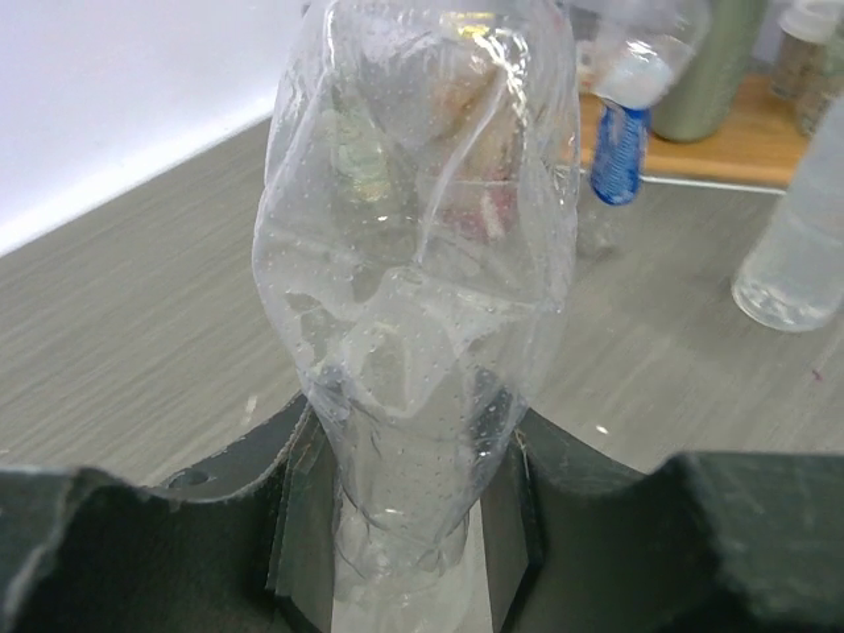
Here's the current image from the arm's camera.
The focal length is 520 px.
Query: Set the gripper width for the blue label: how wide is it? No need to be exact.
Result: 33 millimeters.
